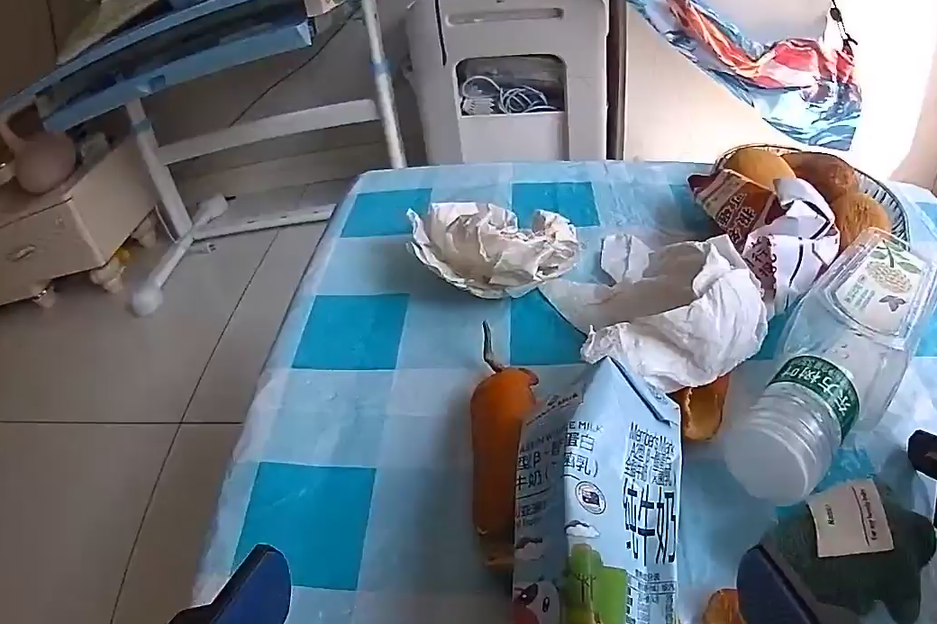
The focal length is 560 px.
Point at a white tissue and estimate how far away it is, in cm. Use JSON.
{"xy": [476, 246], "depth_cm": 27.0}
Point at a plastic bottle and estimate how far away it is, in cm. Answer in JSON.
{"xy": [856, 327], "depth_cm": 19.2}
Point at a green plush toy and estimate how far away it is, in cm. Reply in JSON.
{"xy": [861, 579], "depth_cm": 16.0}
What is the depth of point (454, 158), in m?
1.027
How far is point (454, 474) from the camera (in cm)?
22.6
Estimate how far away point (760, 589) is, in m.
0.098
